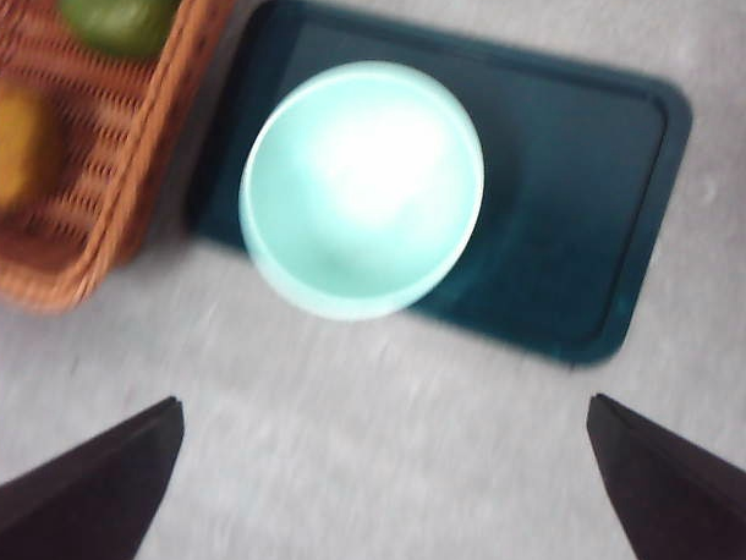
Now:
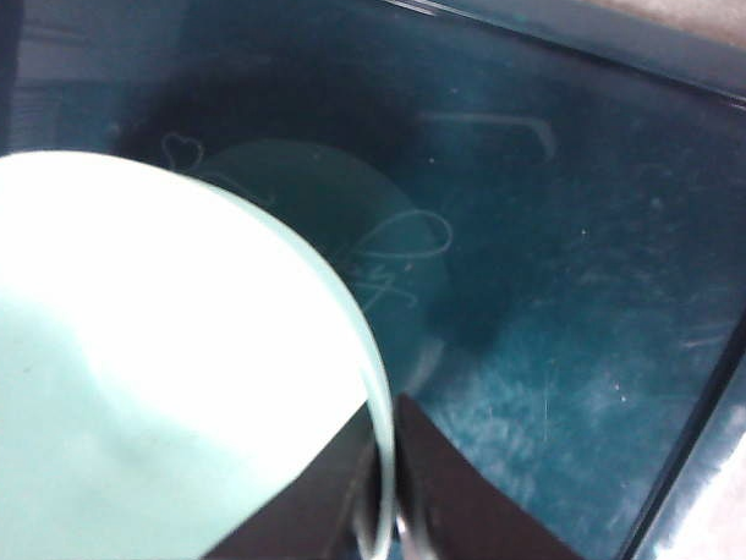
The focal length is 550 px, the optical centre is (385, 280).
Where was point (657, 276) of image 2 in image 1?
[603, 166]
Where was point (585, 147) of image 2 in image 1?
[564, 113]
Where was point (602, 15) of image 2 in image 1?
[566, 62]
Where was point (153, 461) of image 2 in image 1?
[356, 262]
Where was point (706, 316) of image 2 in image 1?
[628, 182]
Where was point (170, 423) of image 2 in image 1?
[364, 247]
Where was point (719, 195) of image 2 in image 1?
[625, 129]
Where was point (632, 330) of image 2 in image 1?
[595, 192]
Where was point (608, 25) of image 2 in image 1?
[569, 65]
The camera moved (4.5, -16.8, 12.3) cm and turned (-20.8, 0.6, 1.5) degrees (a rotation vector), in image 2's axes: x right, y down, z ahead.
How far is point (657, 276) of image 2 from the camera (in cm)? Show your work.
In image 1: (603, 166)
Lens distortion: small
With the camera's turn undone = (603, 166) rotated by (20.8, -0.6, -1.5) degrees = (625, -76)
Shift in y = -76 - 276 = -352 px
Pixels from centre = -76 - 280 = -356 px
Depth = (focal length * move down - pixels from centre * move ahead) / shift = (550 * (-16.8) - (-356) * 12.3) / (-352) = (-9240 - (-4378.8)) / (-352) = -4861.2 / (-352) = 13.8 cm
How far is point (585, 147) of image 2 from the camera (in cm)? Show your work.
In image 1: (564, 113)
Lens distortion: small
With the camera's turn undone = (564, 113) rotated by (20.8, -0.6, -1.5) degrees = (586, -150)
Shift in y = -150 - 147 = -297 px
Pixels from centre = -150 - 280 = -430 px
Depth = (focal length * move down - pixels from centre * move ahead) / shift = (550 * (-16.8) - (-430) * 12.3) / (-297) = (-9240 - (-5289)) / (-297) = -3951 / (-297) = 13.3 cm
